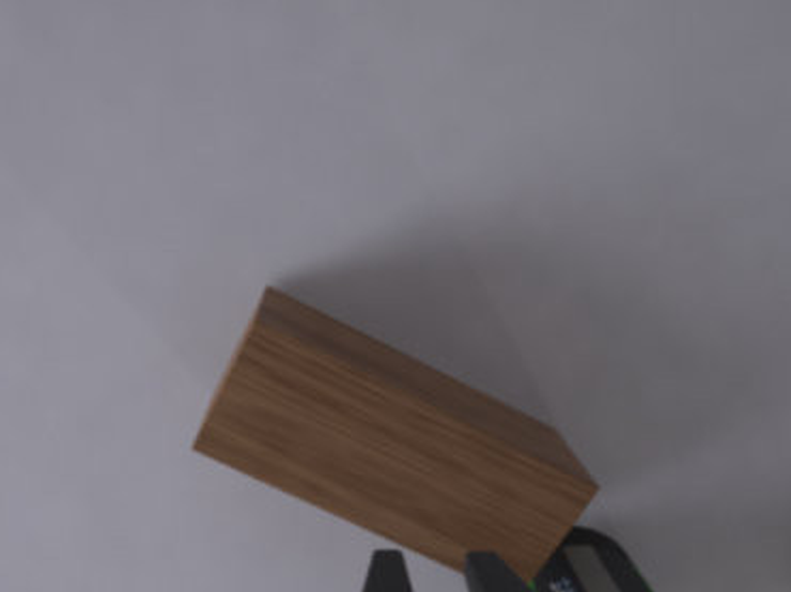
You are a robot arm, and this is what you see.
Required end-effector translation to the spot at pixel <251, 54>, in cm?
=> 4.0cm left, 8.9cm up and 14.4cm forward in the gripper frame.
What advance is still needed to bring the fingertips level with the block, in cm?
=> I'd say 9.1cm.
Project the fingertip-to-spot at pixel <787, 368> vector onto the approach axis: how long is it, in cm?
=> 13.5cm forward.
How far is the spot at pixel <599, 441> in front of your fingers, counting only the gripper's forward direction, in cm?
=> Roughly 13.6cm ahead of the tips.
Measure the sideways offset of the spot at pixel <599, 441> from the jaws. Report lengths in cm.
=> Best guess: 8.9cm right.
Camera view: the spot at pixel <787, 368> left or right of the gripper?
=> I'd say right.
